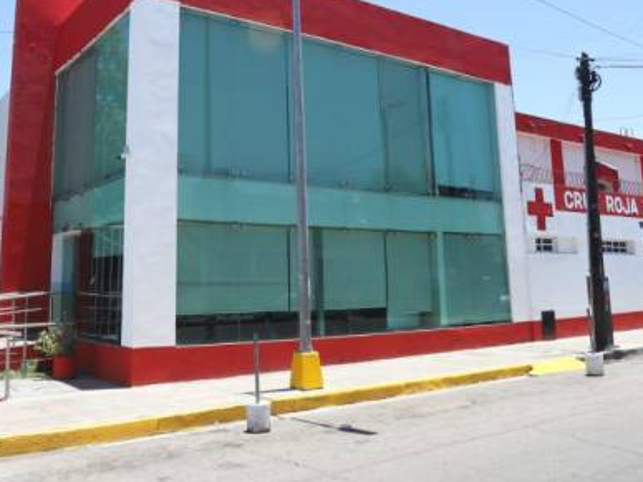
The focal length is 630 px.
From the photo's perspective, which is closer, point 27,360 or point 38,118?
point 27,360

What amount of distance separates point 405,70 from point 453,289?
542cm

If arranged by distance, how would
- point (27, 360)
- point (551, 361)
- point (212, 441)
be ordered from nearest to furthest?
point (212, 441) → point (27, 360) → point (551, 361)

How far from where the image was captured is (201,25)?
12053 mm

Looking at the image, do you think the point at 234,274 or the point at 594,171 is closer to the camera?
the point at 234,274

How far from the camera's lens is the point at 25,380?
10.9 meters

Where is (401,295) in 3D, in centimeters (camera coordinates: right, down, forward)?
(176, 123, 1462)

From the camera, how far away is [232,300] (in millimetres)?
11810

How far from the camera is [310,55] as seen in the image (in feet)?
45.0

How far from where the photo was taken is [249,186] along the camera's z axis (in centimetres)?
1222

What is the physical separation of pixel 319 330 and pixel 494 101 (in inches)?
345

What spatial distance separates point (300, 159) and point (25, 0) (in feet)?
28.8

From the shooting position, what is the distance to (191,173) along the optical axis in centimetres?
1151

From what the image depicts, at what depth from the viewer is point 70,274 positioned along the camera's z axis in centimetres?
1323

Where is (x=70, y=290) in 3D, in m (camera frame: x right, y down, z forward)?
(-5.38, 1.06, 13.09)

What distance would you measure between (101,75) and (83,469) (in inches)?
338

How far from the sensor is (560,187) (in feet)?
65.4

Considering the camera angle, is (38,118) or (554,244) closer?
(38,118)

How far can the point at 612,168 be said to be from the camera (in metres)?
25.2

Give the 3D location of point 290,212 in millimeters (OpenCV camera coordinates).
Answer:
(-646, -567, 12678)

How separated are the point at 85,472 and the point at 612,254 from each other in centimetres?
1908

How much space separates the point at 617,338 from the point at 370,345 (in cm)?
857

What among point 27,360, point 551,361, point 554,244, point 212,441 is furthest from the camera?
point 554,244
